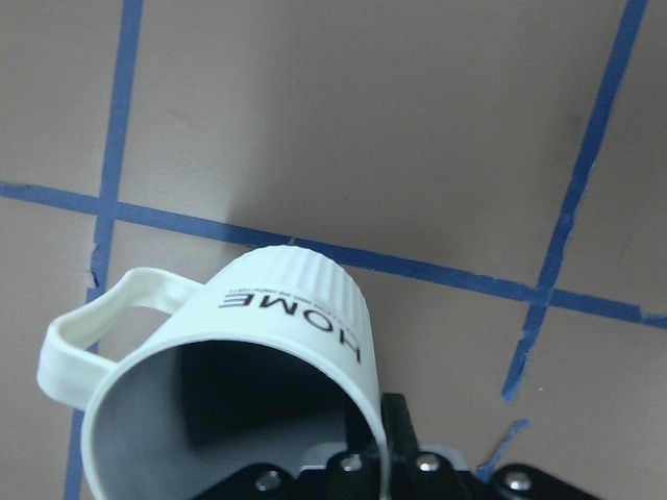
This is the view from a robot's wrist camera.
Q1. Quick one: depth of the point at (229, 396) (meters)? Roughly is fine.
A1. 0.20 meters

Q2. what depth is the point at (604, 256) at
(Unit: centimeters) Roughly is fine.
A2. 26 centimeters

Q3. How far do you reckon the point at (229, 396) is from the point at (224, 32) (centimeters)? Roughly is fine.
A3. 17 centimeters

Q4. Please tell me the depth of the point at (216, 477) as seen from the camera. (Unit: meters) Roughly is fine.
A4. 0.17 meters

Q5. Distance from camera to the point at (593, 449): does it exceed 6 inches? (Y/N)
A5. Y

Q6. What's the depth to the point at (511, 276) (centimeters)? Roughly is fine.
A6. 26 centimeters

